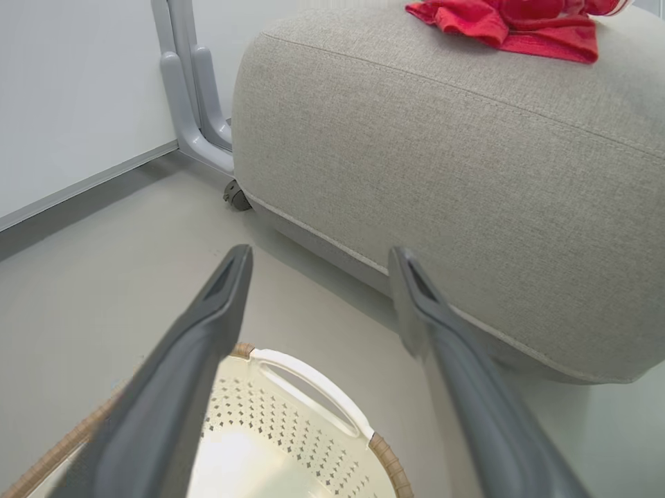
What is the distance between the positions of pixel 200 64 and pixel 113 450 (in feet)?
2.28

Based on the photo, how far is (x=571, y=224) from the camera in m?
0.28

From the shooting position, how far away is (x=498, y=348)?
0.39 metres

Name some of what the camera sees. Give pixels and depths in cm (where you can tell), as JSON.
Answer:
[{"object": "small caster", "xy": [235, 197]}, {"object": "grey post", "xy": [189, 83], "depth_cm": 60.4}]

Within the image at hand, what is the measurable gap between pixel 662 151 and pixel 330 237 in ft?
1.03

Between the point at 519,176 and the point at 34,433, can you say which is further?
the point at 34,433

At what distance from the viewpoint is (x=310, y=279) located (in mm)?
529

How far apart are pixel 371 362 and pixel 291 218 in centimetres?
21.6

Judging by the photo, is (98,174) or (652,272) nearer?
(652,272)

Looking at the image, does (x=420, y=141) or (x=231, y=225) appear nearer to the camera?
(x=420, y=141)

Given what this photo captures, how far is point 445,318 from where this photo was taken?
8.1 cm

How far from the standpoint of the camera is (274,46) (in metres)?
0.37

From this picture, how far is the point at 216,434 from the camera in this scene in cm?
35.3

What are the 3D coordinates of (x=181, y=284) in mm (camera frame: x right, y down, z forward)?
(-227, 54, 497)

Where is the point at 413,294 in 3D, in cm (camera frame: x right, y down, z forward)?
(2.1, 1.2, 8.8)

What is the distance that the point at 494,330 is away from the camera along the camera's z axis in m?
0.37

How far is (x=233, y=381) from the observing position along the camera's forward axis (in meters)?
0.30

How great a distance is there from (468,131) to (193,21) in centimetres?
54.0
